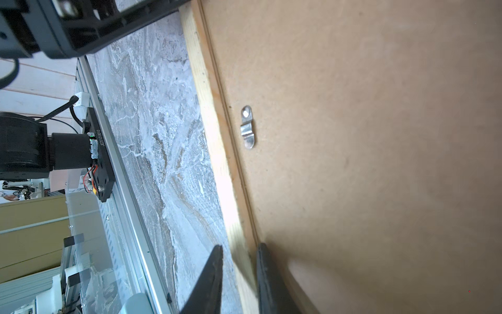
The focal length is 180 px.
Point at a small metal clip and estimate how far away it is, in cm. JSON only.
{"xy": [246, 113], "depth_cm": 10.3}
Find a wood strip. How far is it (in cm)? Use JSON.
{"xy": [238, 216], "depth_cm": 10.4}
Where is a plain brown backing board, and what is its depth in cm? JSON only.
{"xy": [368, 83], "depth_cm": 6.5}
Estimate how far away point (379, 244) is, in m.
0.067
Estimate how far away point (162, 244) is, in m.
0.196
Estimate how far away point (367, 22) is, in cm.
6.5
